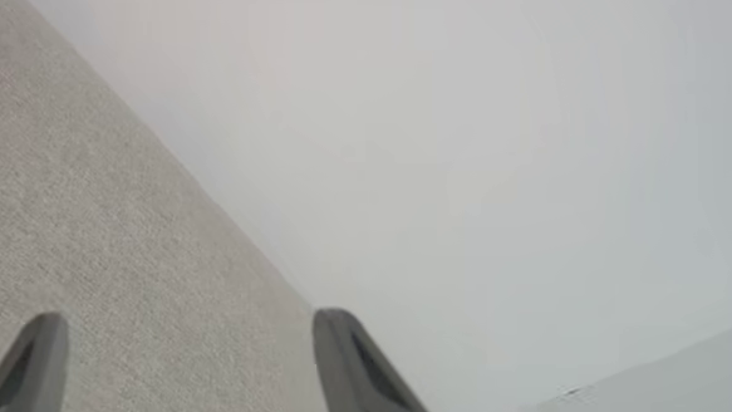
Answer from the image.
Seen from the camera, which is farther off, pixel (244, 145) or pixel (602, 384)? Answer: pixel (602, 384)
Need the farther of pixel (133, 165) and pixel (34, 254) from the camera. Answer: pixel (133, 165)
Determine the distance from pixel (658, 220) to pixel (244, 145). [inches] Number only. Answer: 17.1
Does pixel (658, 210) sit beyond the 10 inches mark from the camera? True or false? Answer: true
